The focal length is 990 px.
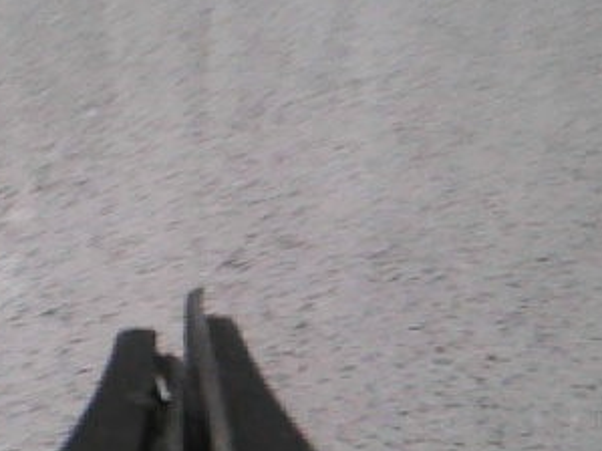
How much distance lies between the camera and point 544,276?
34.6 centimetres

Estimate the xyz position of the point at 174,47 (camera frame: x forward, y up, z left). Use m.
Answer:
(0.454, 0.083, 0.058)

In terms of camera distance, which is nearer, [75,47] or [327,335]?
[327,335]

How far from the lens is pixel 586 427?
29.7cm

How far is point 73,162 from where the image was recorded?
0.376 m

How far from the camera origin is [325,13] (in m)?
0.491

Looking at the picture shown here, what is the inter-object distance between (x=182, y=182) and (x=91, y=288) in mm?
66

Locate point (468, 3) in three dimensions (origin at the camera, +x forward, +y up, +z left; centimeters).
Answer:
(50.8, 11.2, -8.4)

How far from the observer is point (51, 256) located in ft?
1.089

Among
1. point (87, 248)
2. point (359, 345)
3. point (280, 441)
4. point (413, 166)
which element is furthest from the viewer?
point (413, 166)

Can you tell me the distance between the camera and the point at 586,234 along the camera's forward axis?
14.39 inches

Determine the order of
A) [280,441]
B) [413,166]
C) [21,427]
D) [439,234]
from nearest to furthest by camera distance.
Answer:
[280,441]
[21,427]
[439,234]
[413,166]

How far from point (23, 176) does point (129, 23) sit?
0.134 meters

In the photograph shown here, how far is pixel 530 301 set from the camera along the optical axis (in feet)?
1.100

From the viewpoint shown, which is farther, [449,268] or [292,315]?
[449,268]

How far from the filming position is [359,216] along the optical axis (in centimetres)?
36.4

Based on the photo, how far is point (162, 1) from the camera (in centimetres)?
49.1

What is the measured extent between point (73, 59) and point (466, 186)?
0.601 feet

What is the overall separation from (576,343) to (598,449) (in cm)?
4.0

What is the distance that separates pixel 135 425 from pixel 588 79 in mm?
398

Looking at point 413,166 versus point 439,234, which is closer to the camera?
point 439,234

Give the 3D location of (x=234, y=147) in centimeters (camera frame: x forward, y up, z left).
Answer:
(39.1, 3.0, 2.6)

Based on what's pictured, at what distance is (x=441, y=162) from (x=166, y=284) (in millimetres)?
127
